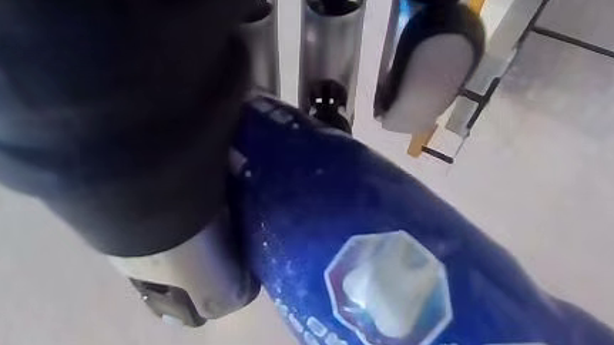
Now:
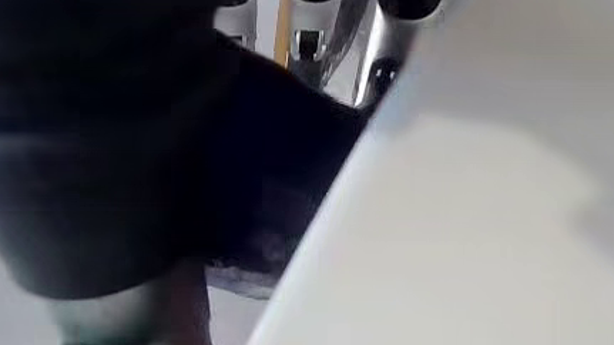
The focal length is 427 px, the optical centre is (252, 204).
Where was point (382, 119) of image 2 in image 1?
moved
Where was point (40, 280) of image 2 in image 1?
on the gripper
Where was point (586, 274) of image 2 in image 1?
out of view
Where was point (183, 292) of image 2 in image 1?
on the gripper
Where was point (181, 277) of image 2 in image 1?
on the gripper
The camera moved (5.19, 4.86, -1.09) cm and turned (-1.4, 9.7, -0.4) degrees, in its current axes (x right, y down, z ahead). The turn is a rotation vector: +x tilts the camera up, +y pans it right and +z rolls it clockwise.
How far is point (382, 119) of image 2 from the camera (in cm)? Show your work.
Match in image 1: it moved, so can't triangulate
Estimated depth ≈ 6.6 cm
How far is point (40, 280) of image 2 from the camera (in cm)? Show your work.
Match in image 1: it moves with the camera, so can't triangulate
Estimated depth ≈ 8.2 cm
